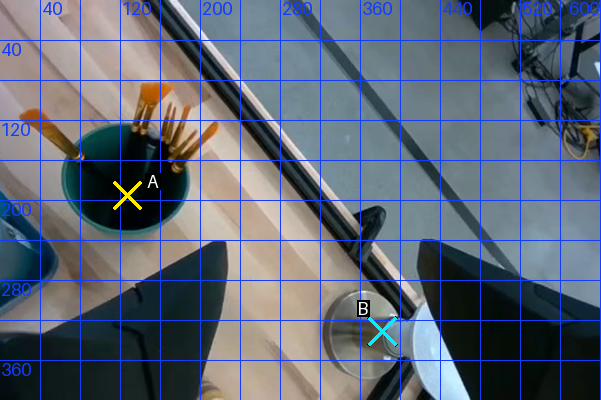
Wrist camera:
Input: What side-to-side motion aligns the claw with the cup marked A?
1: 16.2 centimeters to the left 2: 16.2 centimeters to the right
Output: 1
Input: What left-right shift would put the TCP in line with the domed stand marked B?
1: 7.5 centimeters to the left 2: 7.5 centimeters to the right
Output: 2
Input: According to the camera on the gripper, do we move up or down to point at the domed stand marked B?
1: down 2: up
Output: 1
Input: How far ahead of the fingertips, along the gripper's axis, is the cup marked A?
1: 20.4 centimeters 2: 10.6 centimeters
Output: 1
